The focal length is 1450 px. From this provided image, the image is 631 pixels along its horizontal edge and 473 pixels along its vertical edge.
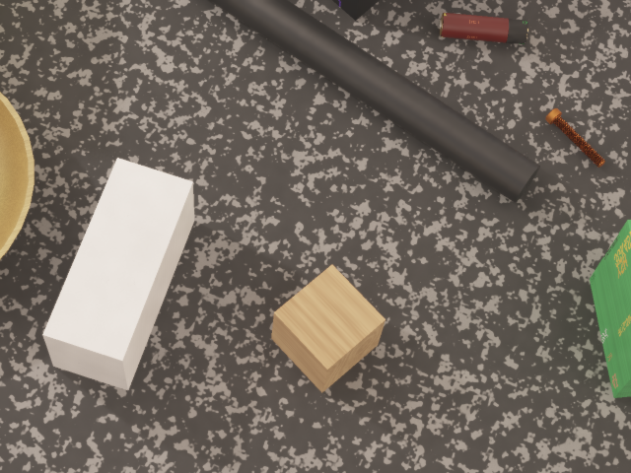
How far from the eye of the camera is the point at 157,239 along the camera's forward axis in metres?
0.74

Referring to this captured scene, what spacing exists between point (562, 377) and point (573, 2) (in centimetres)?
23.7

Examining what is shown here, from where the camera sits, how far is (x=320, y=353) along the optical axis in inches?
28.73

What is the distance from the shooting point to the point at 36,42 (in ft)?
2.74

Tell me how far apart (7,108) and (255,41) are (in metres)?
0.15

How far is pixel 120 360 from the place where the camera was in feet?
2.33

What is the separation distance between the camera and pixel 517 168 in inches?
31.25

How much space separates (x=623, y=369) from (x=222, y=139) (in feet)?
0.84

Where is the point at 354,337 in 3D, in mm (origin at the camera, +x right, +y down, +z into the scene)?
(20, 51, 734)

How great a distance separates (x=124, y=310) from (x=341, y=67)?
7.69 inches

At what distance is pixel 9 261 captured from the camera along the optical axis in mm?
782

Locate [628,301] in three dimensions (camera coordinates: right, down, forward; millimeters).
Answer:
(159, 33, 733)

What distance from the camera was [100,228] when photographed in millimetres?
738

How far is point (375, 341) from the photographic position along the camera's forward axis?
30.03 inches

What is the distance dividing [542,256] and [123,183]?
23.4cm

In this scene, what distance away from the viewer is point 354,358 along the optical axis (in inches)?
29.75

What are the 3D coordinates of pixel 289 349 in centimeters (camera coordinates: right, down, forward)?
(-1.4, 5.9, 75.9)
